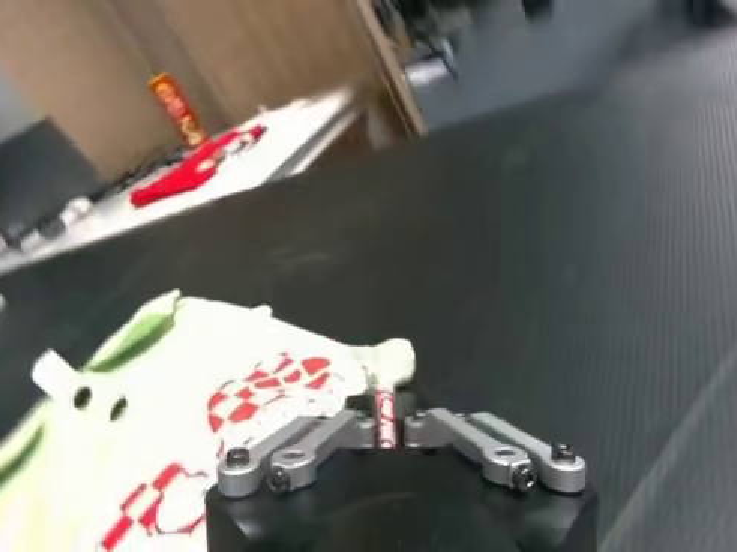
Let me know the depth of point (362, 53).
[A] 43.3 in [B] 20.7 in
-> A
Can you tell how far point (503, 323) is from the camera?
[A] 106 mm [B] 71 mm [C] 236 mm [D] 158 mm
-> C
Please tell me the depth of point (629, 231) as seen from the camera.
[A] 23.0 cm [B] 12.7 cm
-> A
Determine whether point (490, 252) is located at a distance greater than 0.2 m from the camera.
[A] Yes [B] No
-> A
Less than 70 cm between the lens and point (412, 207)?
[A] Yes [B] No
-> A
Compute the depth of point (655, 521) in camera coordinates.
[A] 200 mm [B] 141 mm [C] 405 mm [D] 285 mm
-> B
